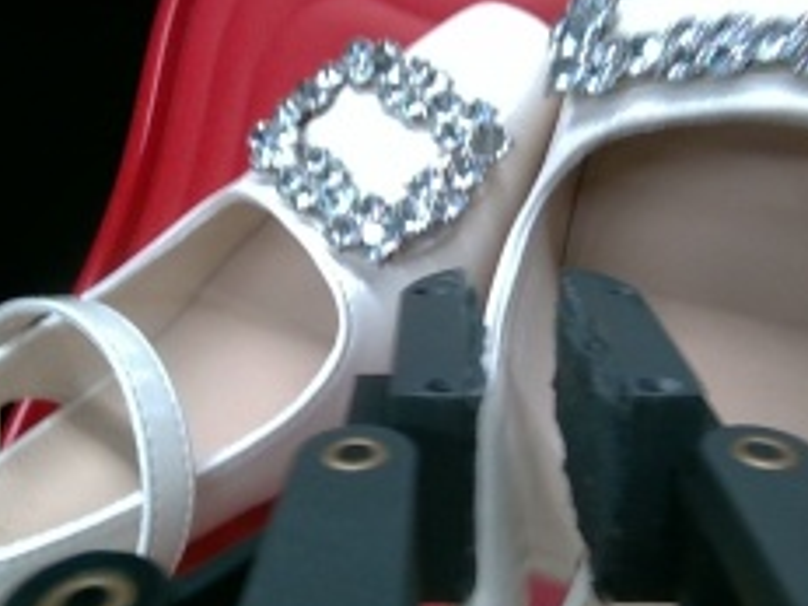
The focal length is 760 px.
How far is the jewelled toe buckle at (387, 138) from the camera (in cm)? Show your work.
Real size ≈ 4.0 cm
Edges: (310, 219), (446, 78)
Size in the image = √((446 - 310)² + (219 - 78)²) = 196 px
Depth = focal length · real size / size in the image = 760 · 4.0 / 196 = 15.5 cm
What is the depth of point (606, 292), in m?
0.107
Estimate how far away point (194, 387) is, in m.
0.187
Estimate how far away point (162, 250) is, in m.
0.182
